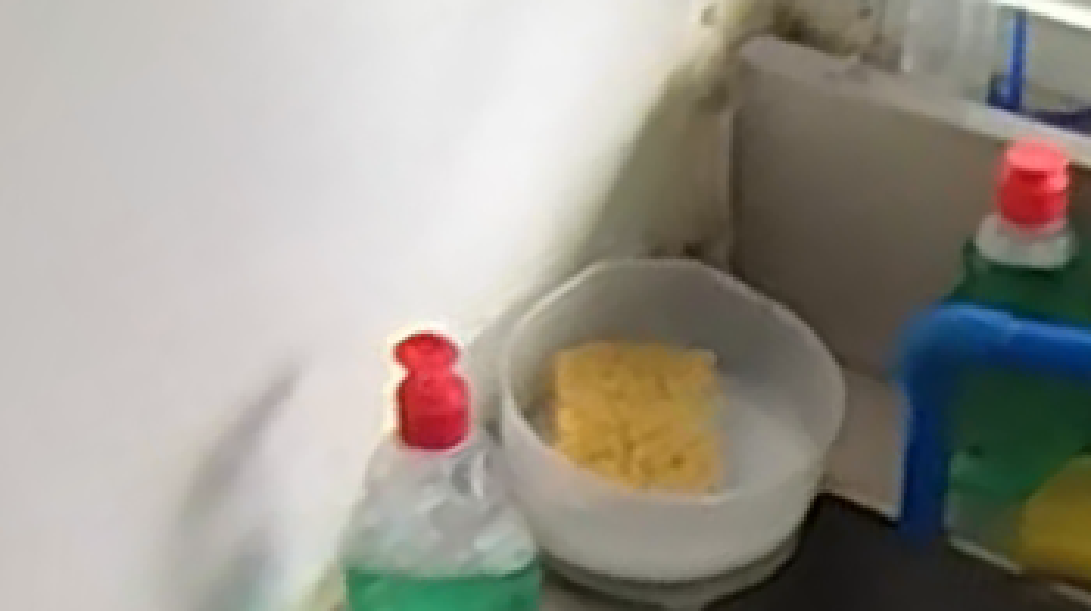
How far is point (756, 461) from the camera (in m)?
0.90
